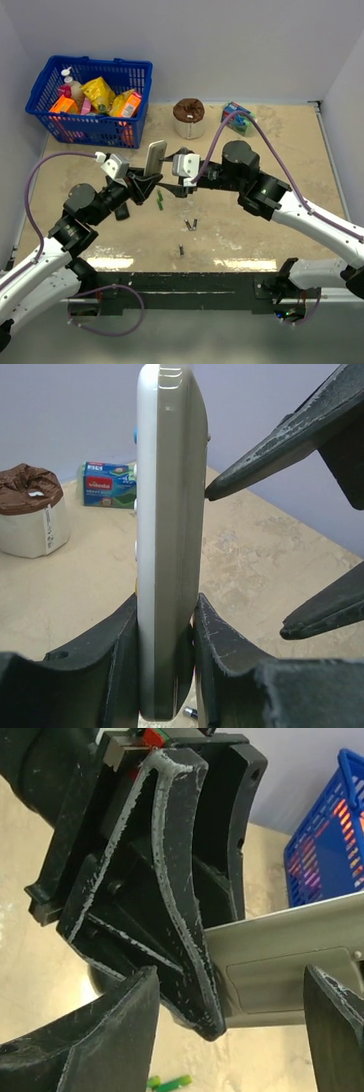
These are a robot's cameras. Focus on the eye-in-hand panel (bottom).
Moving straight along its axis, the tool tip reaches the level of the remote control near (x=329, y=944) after 0.5 cm.
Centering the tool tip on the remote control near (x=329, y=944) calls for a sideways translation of 3.5 cm to the right.
